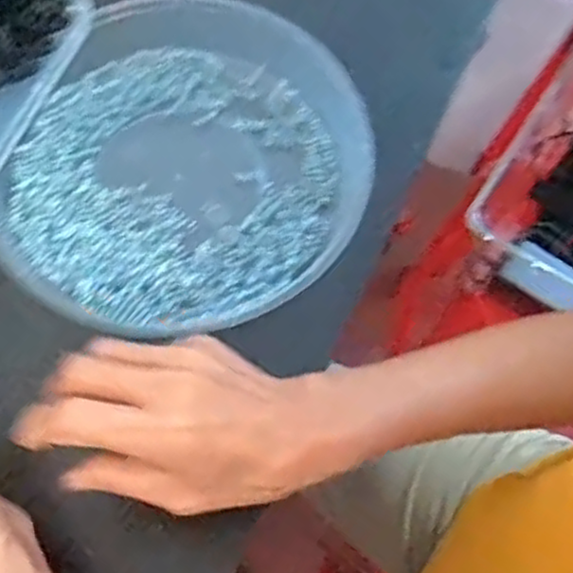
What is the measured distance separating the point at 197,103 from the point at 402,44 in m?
0.248

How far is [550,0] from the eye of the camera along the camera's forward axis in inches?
41.83

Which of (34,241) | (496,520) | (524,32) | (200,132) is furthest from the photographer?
(524,32)

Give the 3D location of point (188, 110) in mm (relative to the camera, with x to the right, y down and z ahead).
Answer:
(-66, -118, 510)

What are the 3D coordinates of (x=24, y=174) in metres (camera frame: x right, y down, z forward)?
(-0.166, -0.070, 0.476)

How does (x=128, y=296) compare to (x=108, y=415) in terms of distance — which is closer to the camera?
(x=108, y=415)

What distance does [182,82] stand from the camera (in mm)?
517

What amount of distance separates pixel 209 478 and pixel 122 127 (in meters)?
0.272

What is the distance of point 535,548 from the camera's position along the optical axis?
341 mm

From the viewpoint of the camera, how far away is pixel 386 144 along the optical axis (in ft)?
2.424

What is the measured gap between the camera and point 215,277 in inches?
17.89

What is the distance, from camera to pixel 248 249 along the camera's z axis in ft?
1.527

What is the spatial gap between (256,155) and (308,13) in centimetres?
25.3

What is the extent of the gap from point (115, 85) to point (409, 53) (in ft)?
0.943

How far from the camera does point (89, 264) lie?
0.452 meters

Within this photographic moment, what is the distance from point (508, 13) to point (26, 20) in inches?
33.75

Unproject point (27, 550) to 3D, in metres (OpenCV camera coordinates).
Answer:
(-0.115, 0.117, 0.325)

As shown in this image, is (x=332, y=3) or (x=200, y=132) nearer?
(x=200, y=132)

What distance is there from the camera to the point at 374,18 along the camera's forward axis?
2.196ft

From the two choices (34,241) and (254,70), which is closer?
(34,241)

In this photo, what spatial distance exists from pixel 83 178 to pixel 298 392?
219 millimetres

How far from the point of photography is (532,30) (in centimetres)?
113.4

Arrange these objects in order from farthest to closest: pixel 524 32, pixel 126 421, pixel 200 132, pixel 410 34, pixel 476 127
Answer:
pixel 476 127, pixel 524 32, pixel 410 34, pixel 200 132, pixel 126 421
